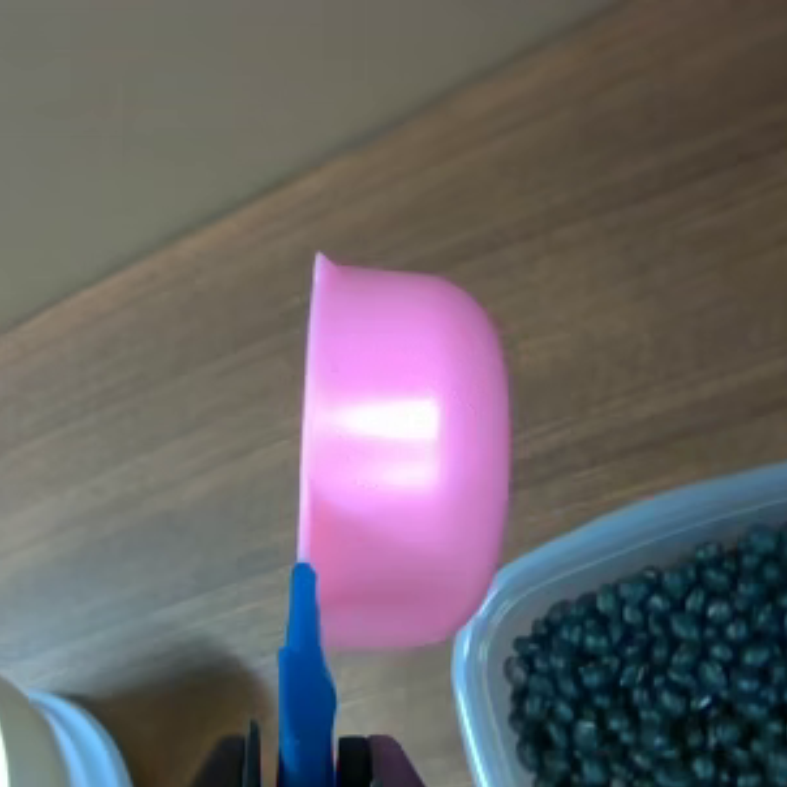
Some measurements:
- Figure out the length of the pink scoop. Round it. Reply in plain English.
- Maybe 6 centimeters.
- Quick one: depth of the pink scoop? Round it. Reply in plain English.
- Around 13 centimeters.
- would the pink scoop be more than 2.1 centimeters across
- Yes
